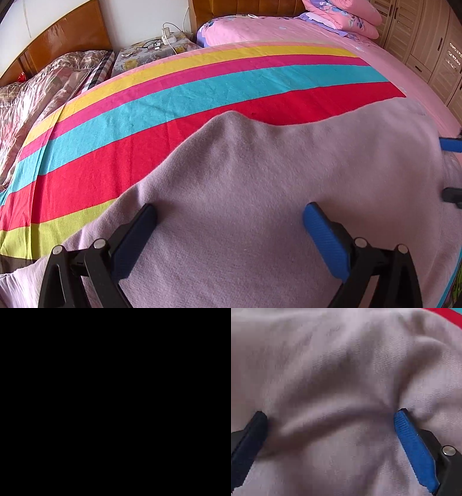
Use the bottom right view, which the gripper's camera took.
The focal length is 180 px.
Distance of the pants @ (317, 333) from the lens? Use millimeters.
135 millimetres

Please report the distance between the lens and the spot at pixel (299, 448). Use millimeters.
112 millimetres

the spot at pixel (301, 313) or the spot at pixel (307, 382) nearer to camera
the spot at pixel (307, 382)

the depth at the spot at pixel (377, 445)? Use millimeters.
116 millimetres

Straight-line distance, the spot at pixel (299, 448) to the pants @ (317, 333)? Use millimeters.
86 millimetres

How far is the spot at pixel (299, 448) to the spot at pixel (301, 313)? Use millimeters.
116 millimetres

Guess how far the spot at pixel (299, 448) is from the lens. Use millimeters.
112 millimetres

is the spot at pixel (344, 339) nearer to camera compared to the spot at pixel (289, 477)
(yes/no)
no

